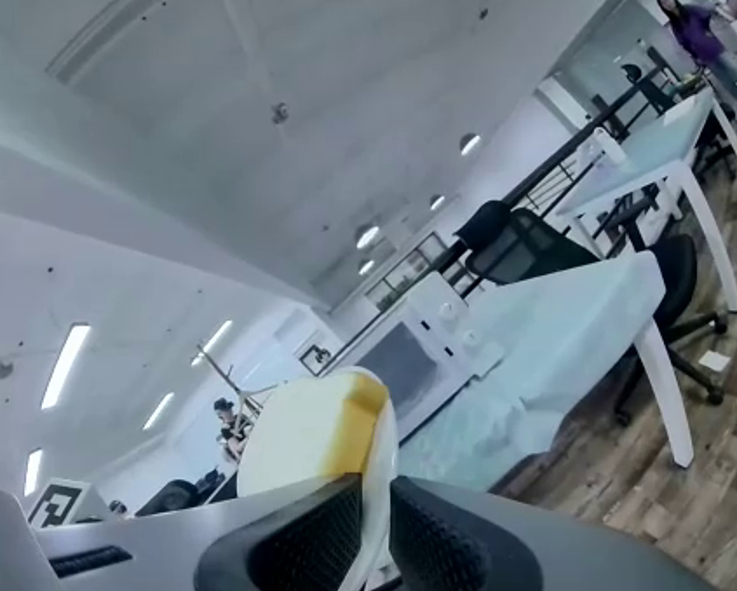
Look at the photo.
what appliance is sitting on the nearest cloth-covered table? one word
microwave
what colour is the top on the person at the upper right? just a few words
it's purple
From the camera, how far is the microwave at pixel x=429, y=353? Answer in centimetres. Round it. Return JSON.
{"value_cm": 56}
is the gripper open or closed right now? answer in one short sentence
it's closed on a rounded white and yellow object.
